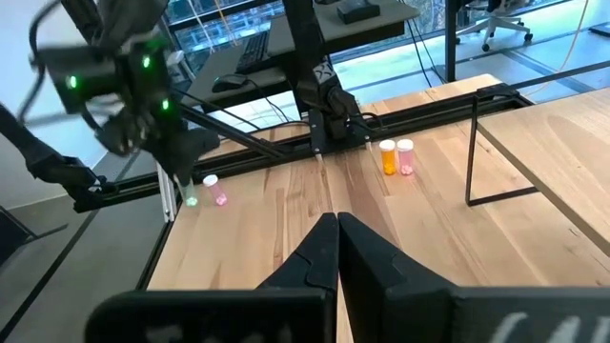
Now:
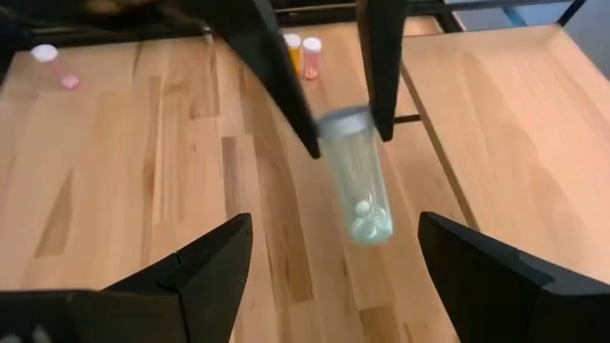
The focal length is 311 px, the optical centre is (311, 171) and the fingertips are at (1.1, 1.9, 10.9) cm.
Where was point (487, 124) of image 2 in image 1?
[595, 164]
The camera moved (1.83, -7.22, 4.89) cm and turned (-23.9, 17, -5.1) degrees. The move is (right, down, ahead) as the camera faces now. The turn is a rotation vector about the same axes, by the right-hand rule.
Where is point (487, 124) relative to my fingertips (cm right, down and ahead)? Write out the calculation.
Match in image 1: (595, 164)
Lens distortion: small
Corrected for the turn = (595, 164) rotated by (23.9, -17, 5.1) degrees = (477, 59)
Disparity in y = 59 - 124 = -65 px
Pixels from centre = 59 - 171 = -112 px
Depth = (focal length * move down - pixels from centre * move ahead) / disparity = (311 * (-7.22) - (-112) * 4.89) / (-65) = (-2245.42 - (-547.68)) / (-65) = -1697.74 / (-65) = 26.1 cm
Right of the camera: about 14.9 cm
Down from the camera: about -4.0 cm
Offset = (right, down, depth) - fingertips = (14.9, -4.0, 26.1) - (1.1, 1.9, 10.9) = (13.8, -5.9, 15.2) cm
Is that point where the fingertips would close? no
